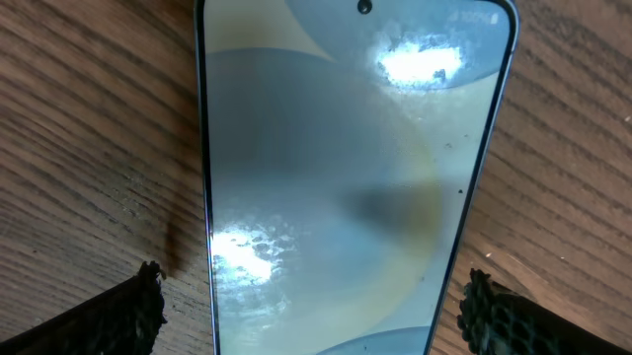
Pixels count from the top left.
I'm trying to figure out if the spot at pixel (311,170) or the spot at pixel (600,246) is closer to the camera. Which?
Comparing how far the spot at pixel (311,170) and the spot at pixel (600,246) are from the camera, the nearer is the spot at pixel (311,170).
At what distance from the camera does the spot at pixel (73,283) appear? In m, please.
Relative to the camera, the spot at pixel (73,283) sits at a depth of 0.103 m.
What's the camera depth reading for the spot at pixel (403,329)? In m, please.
The spot at pixel (403,329) appears at a camera distance of 0.115 m.
